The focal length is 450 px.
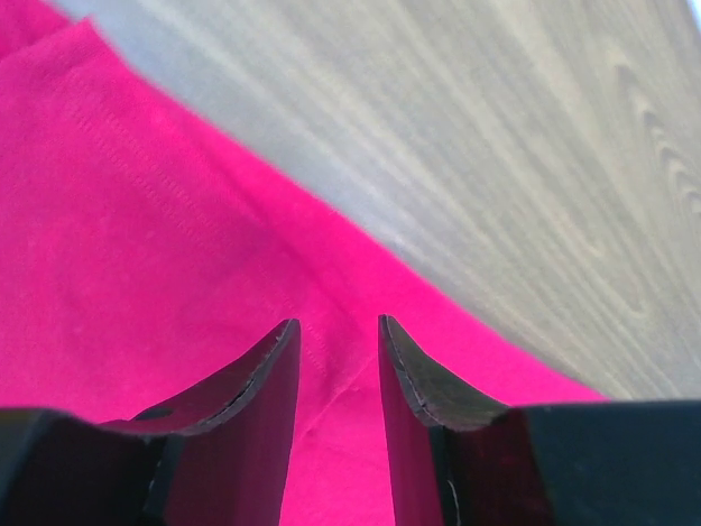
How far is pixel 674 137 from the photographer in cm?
27.1

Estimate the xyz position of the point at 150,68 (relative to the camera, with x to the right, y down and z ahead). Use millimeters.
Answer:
(-71, -69, 158)

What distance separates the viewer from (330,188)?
0.193m

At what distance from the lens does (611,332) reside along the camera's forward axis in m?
0.286

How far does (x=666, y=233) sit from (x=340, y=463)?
9.96 inches

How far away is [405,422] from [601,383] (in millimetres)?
276

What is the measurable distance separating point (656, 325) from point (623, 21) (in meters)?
0.197

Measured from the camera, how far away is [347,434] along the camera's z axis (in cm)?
21.6

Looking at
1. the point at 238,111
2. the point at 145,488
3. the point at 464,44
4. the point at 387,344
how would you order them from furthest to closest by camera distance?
the point at 464,44 → the point at 238,111 → the point at 387,344 → the point at 145,488

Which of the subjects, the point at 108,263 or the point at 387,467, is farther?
the point at 387,467

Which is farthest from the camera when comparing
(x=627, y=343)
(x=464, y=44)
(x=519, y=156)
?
(x=627, y=343)

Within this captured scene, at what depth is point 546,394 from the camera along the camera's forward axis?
263mm

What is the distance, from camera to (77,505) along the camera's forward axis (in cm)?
3.6

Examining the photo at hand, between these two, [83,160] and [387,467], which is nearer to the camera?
[83,160]

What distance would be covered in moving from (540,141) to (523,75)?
0.035 metres

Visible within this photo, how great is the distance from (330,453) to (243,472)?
0.509 feet

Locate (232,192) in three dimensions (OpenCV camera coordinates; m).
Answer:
(-0.045, -0.027, 0.170)

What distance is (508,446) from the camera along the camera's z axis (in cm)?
3.3

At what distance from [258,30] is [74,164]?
83mm

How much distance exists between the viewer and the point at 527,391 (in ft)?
0.841

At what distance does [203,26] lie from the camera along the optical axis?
0.532 ft

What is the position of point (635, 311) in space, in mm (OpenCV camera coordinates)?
(189, 32, 290)

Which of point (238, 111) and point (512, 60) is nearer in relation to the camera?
point (238, 111)
